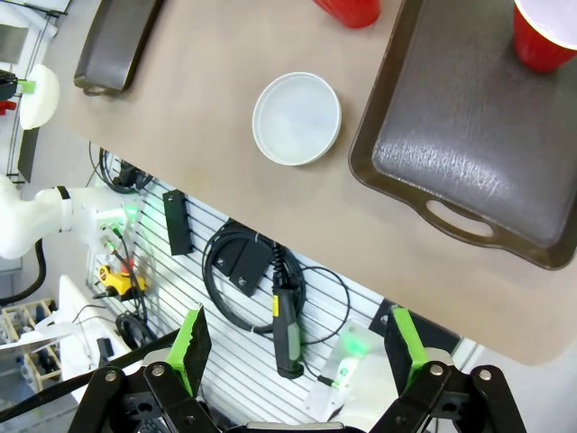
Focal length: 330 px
how far is it the loose bowl @ column 297, row 118 to pixel column 514, row 173
I need it in centimetres. Roughly is fine. Return JSON.
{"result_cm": 28}
